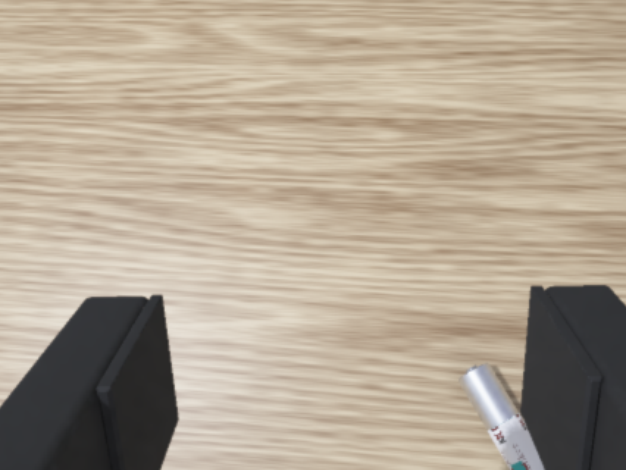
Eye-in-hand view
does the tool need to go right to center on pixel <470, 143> Yes
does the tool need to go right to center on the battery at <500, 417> Yes
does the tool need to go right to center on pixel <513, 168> Yes
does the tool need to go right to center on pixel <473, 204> Yes
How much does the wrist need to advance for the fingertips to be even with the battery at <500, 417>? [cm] 11.6
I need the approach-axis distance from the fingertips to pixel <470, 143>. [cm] 20.5
